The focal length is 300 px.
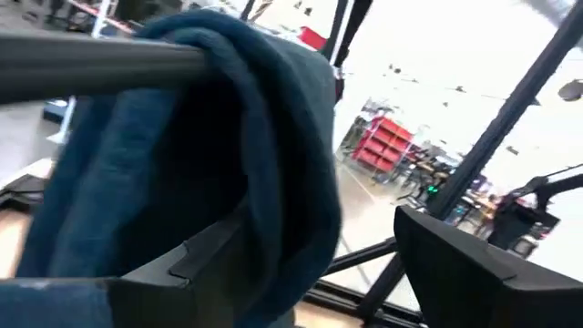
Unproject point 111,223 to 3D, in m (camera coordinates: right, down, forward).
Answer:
(-0.056, 0.018, 0.090)

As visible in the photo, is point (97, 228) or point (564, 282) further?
point (97, 228)

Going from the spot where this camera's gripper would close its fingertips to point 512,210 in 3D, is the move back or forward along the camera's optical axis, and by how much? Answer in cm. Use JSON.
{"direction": "forward", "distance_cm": 53.3}

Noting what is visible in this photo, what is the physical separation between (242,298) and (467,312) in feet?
0.198

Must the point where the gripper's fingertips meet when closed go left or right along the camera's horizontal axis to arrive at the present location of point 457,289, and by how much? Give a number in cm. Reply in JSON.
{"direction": "right", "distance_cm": 3.0}

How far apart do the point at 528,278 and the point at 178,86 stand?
90mm

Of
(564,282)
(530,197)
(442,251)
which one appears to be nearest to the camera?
(564,282)

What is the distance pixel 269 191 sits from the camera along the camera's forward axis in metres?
0.089

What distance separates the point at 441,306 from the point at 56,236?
117 millimetres

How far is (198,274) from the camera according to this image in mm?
61

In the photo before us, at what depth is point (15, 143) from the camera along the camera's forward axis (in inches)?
78.79

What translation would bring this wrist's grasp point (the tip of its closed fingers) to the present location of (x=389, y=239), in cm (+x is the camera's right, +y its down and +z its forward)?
(20.5, 14.3, 54.9)

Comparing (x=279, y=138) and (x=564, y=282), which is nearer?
(x=564, y=282)

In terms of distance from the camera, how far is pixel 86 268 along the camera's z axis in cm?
8.8

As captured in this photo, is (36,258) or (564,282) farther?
(36,258)

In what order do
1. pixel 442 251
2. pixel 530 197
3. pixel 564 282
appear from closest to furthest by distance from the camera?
pixel 564 282, pixel 442 251, pixel 530 197

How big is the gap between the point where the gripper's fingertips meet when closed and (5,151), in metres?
2.581

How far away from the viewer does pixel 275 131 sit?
0.090 metres

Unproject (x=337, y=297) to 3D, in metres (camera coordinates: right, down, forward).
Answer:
(0.104, 0.310, 0.697)

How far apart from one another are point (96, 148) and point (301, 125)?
0.208 feet

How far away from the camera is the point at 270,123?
8.6 cm

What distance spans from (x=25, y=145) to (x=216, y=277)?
2.715 metres

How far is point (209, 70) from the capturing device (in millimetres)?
82

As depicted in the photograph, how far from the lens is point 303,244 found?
100mm

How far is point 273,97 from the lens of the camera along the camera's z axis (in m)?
0.088

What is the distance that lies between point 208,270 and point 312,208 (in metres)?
0.041

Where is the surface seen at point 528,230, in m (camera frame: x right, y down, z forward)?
(0.509, 0.137, 0.630)
